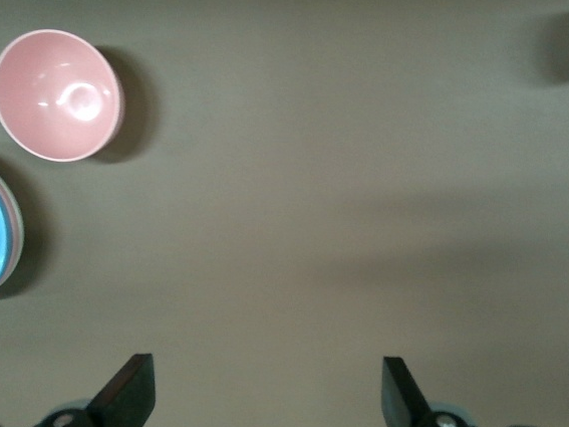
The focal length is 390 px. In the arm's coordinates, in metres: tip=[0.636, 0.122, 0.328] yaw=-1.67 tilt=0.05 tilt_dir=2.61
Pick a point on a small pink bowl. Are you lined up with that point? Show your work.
Small pink bowl: at (57, 97)
Where the gripper would land: (292, 229)
Gap right in the image ≈ -0.272 m
Gap up in the image ≈ 0.160 m
Image right, in the arm's axes = (cos(yaw), sin(yaw)) = (cos(-1.67), sin(-1.67)) = (-0.099, -0.995)
Image up, in the arm's axes = (-sin(yaw), cos(yaw)) = (0.995, -0.099)
Move = gap right × image right + gap up × image up = -0.272 × (-0.099, -0.995) + 0.160 × (0.995, -0.099) = (0.186, 0.255) m
Goal = tip + move = (0.636, 0.122) + (0.186, 0.255) = (0.822, 0.377) m
Length of the move = √(0.186² + 0.255²) = 0.316 m
Lined up (within 0.02 m)? 0.316 ≥ 0.02, so no
